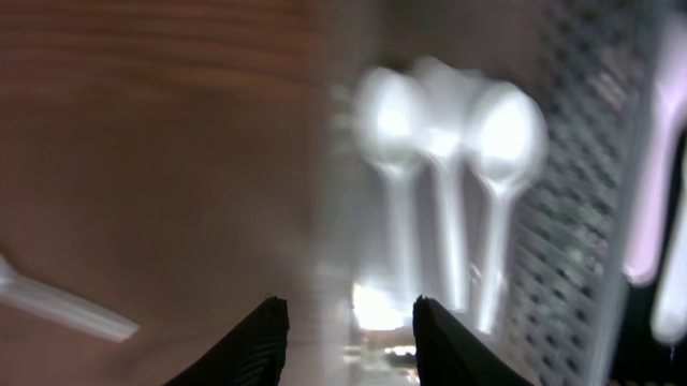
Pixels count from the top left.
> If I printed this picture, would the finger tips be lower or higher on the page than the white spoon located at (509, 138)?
lower
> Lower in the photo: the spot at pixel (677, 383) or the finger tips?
the spot at pixel (677, 383)
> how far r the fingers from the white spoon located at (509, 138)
roughly 18.1 centimeters
